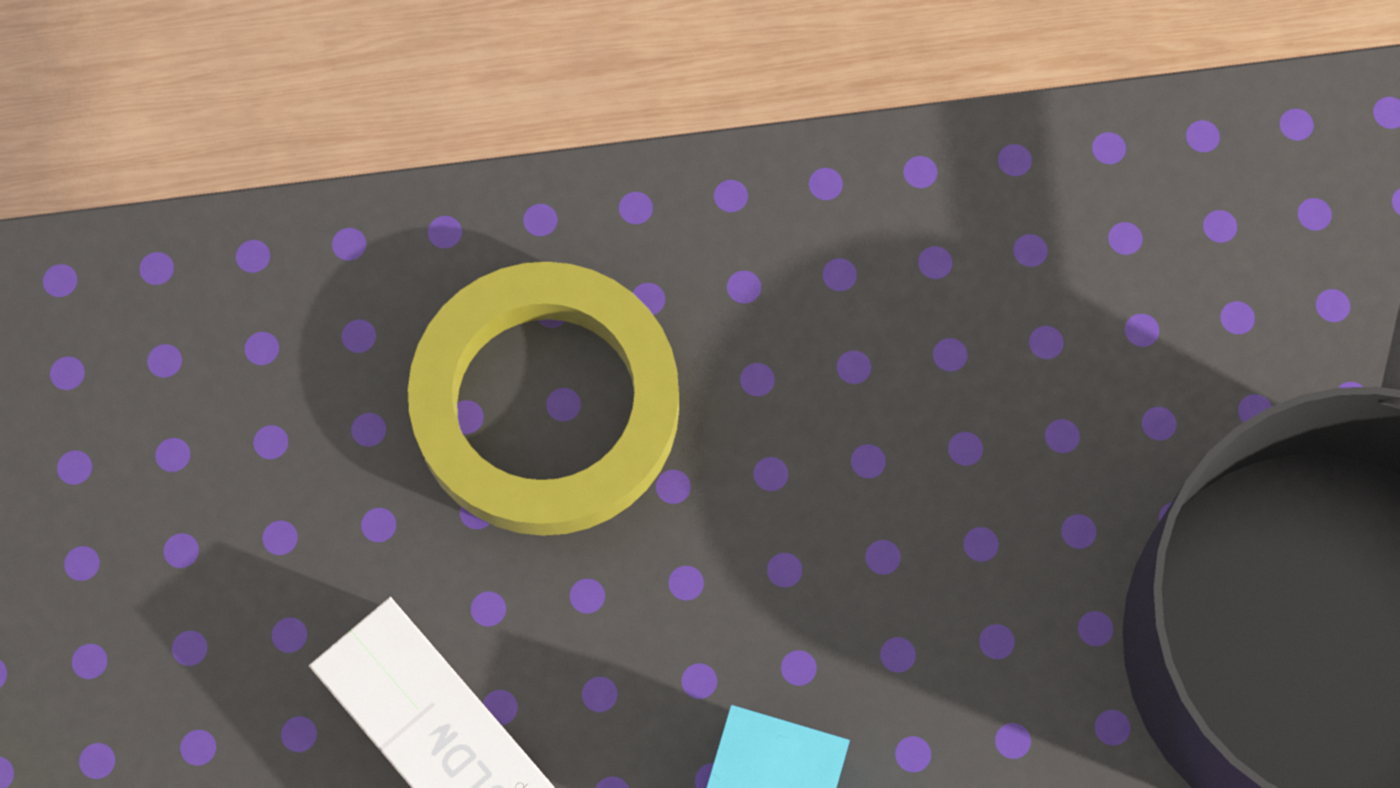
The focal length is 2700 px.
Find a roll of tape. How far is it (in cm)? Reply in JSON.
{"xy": [506, 310], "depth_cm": 113.1}
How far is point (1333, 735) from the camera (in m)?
1.11
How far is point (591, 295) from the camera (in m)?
1.13
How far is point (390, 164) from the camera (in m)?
2.09
